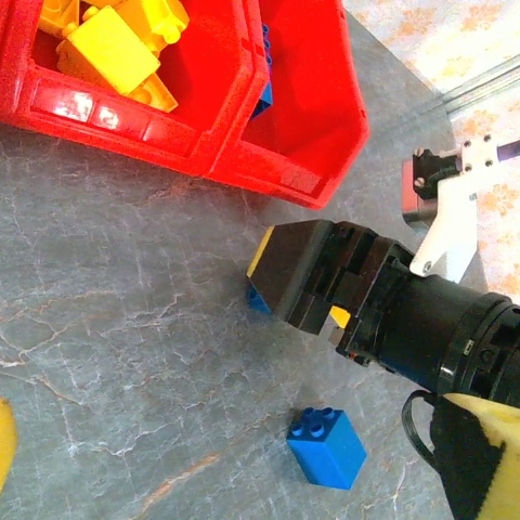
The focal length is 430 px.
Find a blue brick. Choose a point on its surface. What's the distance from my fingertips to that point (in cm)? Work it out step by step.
Where the fingertips would meet: pixel (220, 418), depth ≈ 9.4 cm
Blue brick: pixel (324, 443), depth ≈ 26.7 cm
Forward = object depth − fingertip depth = 26.7 − 9.4 = 17.3 cm
Right of the fingertips ≈ 6.8 cm
Down from the fingertips ≈ 8.0 cm
Distance = √(forward² + right² + down²) = √(17.3² + 6.8² + 8.0²) = 20.2 cm
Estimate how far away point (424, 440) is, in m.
0.407
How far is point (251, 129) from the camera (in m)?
0.347
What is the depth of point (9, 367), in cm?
19.0
